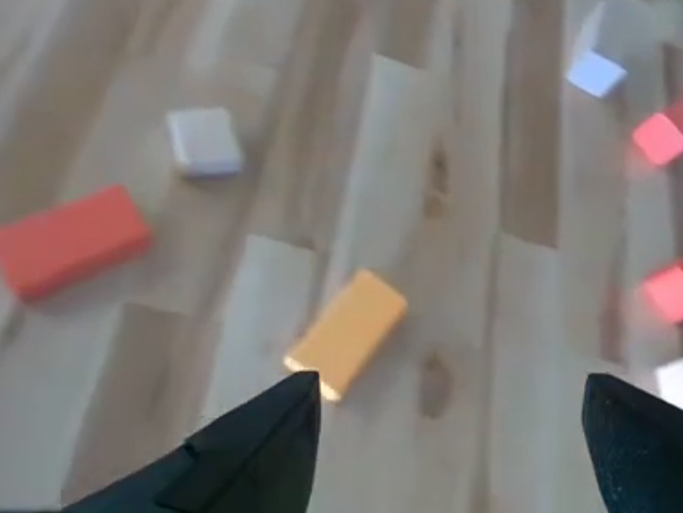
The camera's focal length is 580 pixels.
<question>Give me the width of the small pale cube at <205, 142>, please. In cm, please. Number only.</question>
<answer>3.2</answer>
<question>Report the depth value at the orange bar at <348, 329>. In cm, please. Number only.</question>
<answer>27.6</answer>
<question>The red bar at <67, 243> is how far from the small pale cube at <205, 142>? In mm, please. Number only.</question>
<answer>80</answer>
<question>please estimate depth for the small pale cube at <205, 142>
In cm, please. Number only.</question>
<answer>28.7</answer>
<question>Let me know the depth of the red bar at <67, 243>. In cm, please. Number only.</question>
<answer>25.0</answer>
